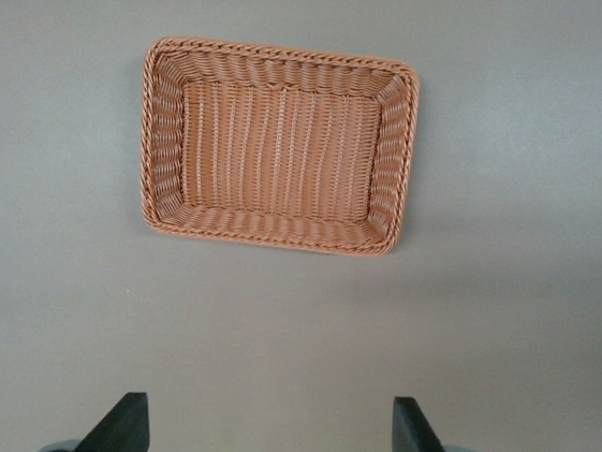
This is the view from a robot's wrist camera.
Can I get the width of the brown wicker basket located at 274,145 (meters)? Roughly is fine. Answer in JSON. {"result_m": 0.34}
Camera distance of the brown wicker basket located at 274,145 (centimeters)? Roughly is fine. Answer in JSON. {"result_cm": 58}
